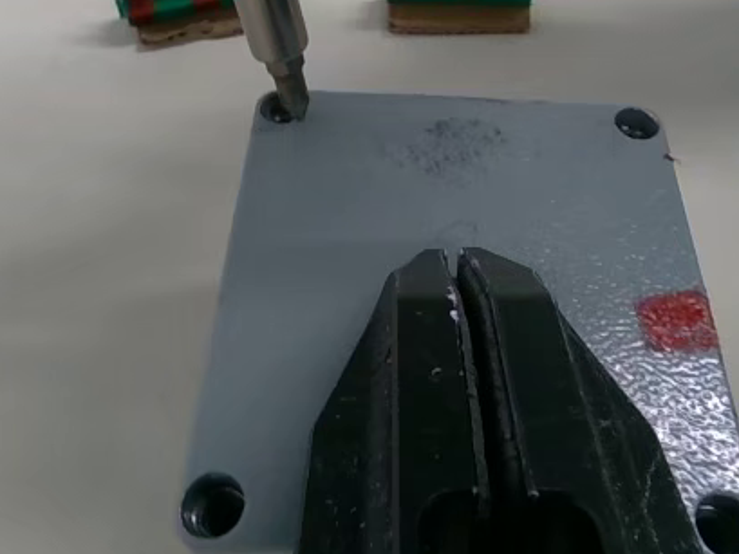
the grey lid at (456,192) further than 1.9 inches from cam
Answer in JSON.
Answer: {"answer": true}
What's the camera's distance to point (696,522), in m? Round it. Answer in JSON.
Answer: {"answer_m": 0.09}
